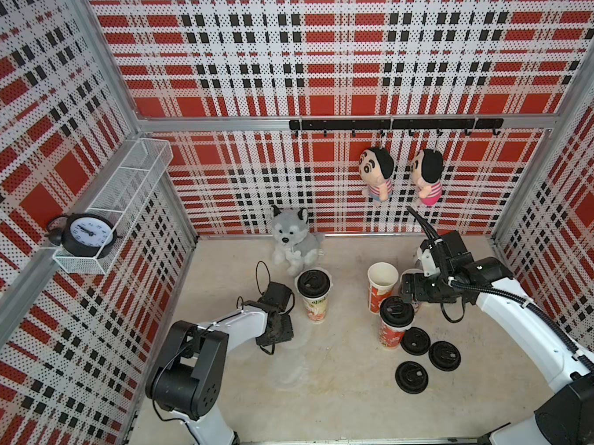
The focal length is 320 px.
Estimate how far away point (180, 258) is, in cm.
121.2
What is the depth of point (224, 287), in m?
1.10
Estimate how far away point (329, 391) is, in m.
0.86
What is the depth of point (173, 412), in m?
0.51
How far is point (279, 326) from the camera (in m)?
0.82
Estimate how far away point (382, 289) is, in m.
0.90
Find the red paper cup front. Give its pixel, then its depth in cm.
(391, 339), 87.5 cm
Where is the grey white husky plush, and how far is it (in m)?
(296, 245), 1.040 m
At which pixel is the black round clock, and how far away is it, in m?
(86, 235), 0.653 m
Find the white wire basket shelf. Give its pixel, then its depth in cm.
(95, 242), 65.2 cm
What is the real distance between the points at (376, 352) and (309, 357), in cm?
19.4
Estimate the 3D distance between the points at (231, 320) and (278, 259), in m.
0.56
